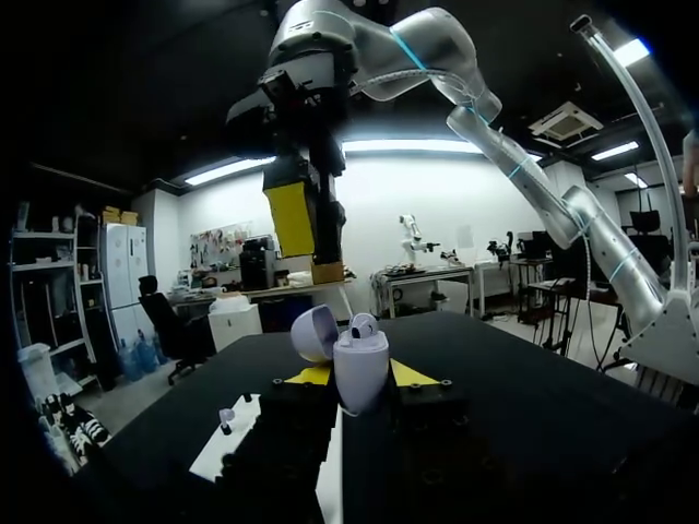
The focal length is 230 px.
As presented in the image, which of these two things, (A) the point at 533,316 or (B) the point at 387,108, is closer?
(A) the point at 533,316

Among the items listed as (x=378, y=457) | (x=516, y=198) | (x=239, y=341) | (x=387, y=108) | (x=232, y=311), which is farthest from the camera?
(x=516, y=198)

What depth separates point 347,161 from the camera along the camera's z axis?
303.7 cm

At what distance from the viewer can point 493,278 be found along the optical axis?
314.0 cm

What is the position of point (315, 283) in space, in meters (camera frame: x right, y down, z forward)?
(-0.531, 0.088, 2.387)

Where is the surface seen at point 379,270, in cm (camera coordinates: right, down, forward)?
(18.2, -6.2, 301.5)

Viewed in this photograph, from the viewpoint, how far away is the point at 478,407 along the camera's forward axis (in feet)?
0.724

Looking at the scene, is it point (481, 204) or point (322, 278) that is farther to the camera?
point (481, 204)

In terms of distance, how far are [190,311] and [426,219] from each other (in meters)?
3.831

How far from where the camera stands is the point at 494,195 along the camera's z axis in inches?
123.27

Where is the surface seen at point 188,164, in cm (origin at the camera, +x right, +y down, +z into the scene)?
(-262.6, -164.2, 236.4)

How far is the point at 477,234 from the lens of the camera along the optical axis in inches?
121.79

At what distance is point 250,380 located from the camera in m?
0.351

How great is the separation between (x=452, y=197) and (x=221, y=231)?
3.479 meters

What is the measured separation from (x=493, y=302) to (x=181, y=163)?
527.0cm

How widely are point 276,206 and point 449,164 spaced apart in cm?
369.6

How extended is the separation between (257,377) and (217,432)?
7.07 inches

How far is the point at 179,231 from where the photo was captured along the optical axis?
2.890 meters

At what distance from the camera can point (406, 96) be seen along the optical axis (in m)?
2.443

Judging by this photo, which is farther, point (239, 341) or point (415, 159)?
point (415, 159)

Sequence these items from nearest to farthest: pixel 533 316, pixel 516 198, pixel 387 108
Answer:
pixel 533 316 → pixel 387 108 → pixel 516 198

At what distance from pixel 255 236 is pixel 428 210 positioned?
2469 mm

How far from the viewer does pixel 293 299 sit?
8.797ft
